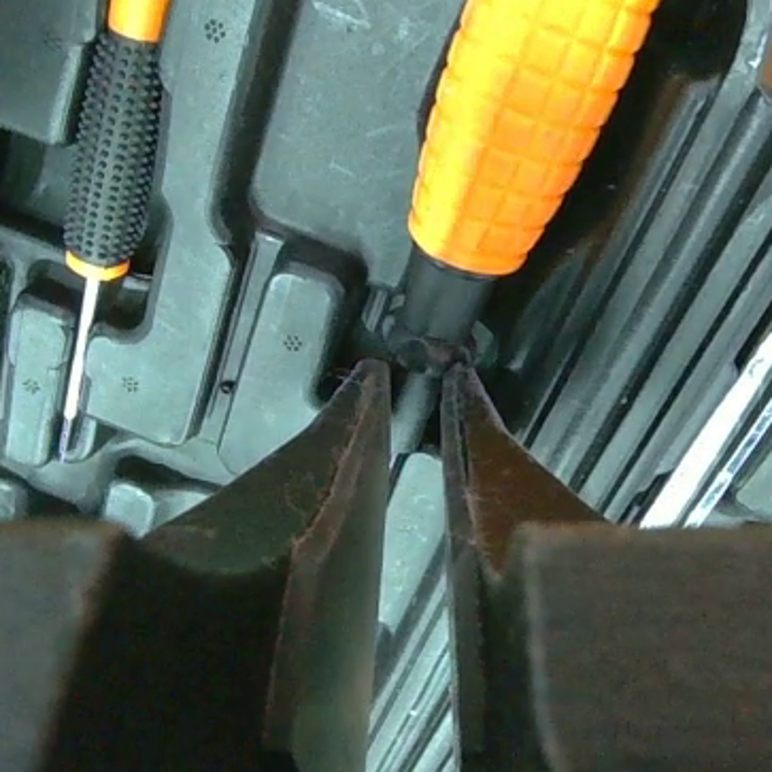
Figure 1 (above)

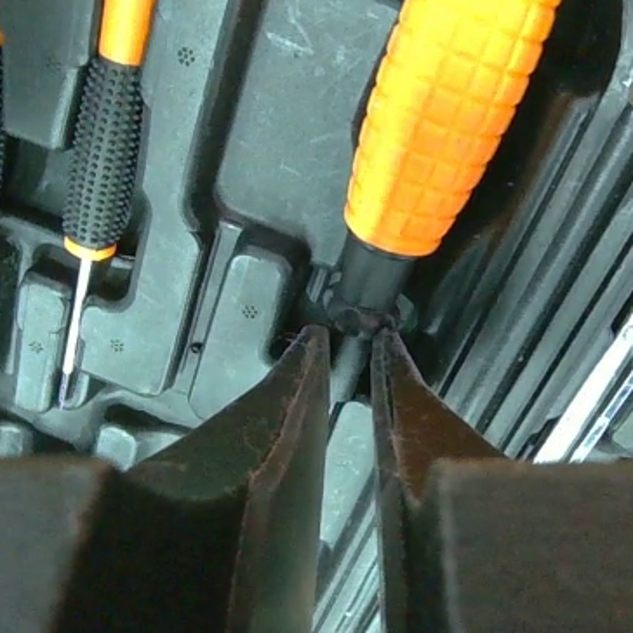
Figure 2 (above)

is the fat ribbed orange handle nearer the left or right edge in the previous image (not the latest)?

Right.

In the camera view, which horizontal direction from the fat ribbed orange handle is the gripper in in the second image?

Left.

